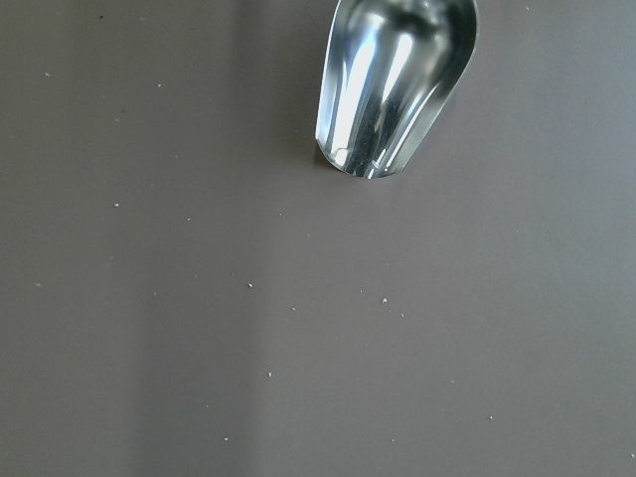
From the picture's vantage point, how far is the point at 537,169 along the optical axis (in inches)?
13.77

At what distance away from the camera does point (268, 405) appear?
35.1 centimetres

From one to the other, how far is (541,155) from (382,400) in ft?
0.732

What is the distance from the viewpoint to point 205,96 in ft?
1.143

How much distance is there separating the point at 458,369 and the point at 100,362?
0.895 ft

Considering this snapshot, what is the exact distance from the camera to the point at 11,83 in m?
0.348

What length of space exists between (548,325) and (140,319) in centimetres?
31.1

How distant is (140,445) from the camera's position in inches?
13.81

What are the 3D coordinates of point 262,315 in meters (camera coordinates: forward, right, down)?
(0.350, -0.043, 0.060)

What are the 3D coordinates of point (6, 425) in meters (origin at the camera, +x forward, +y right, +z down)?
(0.350, -0.240, 0.145)

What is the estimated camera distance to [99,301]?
34.9cm

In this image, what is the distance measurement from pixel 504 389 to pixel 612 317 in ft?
0.327

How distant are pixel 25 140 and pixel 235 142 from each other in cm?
15.9

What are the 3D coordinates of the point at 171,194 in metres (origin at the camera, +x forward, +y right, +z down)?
(0.349, -0.112, -0.032)

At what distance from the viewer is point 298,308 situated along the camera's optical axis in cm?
35.0

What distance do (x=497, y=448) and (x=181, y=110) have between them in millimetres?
353

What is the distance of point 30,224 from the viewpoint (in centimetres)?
34.9

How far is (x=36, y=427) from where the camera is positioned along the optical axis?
1.149ft
